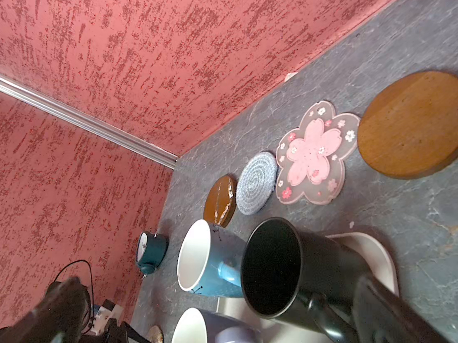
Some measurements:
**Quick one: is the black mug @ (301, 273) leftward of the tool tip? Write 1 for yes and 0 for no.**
0

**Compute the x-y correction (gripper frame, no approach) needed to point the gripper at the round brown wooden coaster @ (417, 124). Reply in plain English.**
The sideways and vertical offset from the gripper's axis to the round brown wooden coaster @ (417, 124) is 198 mm right and 25 mm down.

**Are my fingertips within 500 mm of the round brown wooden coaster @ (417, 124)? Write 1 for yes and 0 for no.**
1

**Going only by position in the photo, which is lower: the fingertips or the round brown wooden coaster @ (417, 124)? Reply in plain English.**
In the photo, the fingertips appear lower than the round brown wooden coaster @ (417, 124).

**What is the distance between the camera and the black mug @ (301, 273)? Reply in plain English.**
The depth at the black mug @ (301, 273) is 215 mm.

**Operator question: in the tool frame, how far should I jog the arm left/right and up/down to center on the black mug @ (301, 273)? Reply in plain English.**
The alignment correction needed for the black mug @ (301, 273) in the gripper's own frame is 65 mm right and 97 mm down.

